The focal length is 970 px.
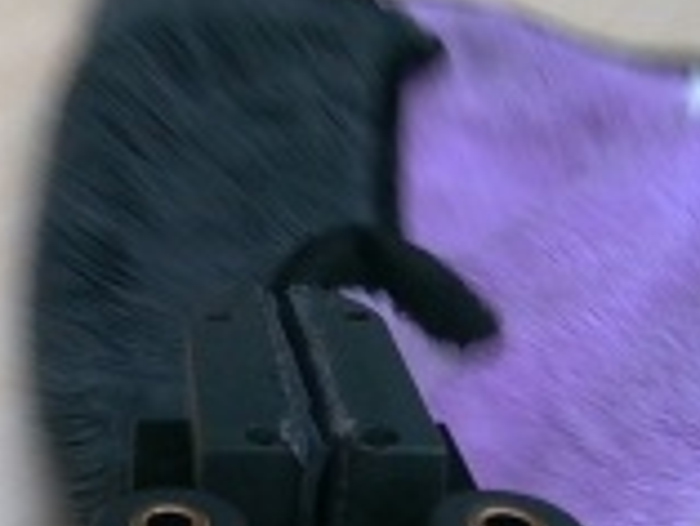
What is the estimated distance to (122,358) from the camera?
21.1 centimetres

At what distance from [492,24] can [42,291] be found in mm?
184

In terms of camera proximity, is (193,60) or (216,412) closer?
(216,412)

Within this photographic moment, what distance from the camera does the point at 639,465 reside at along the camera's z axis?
207mm

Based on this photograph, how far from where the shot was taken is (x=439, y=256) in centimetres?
25.9

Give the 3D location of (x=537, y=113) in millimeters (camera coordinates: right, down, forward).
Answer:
(55, -45, 311)

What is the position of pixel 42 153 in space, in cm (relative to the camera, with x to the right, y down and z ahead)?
(-8.7, -3.1, 26.5)

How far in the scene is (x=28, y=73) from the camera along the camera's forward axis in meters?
0.293

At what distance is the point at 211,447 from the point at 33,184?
0.196 m

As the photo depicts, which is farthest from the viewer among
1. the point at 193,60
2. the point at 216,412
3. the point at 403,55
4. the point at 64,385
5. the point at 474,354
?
the point at 403,55

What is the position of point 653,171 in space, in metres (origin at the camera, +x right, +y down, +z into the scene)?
(0.074, -0.023, 0.260)

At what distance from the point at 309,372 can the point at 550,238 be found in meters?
0.165

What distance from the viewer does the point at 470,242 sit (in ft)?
0.869

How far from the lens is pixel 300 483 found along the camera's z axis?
0.265ft

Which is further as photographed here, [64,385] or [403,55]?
[403,55]

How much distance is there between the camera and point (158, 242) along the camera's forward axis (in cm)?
23.9

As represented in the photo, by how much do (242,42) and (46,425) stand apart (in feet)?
0.469

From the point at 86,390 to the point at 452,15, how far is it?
19.7 centimetres

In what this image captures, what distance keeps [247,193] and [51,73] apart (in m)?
0.085

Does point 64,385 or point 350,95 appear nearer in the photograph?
point 64,385

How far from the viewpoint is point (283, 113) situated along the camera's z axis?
0.934 ft

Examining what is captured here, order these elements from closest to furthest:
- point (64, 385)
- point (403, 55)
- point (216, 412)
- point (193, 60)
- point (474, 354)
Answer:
point (216, 412) → point (64, 385) → point (474, 354) → point (193, 60) → point (403, 55)

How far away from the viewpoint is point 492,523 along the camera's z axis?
76 millimetres
